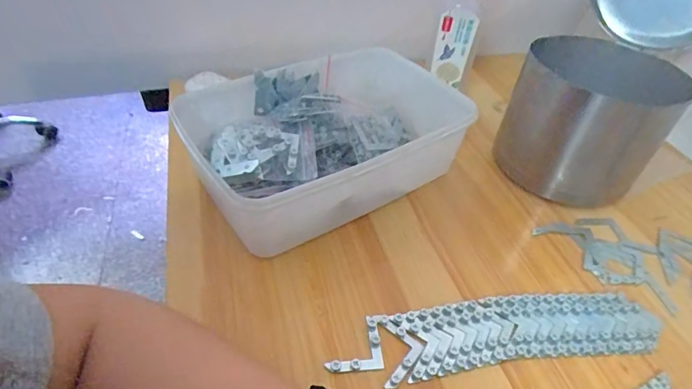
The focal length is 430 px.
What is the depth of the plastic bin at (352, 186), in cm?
43.4
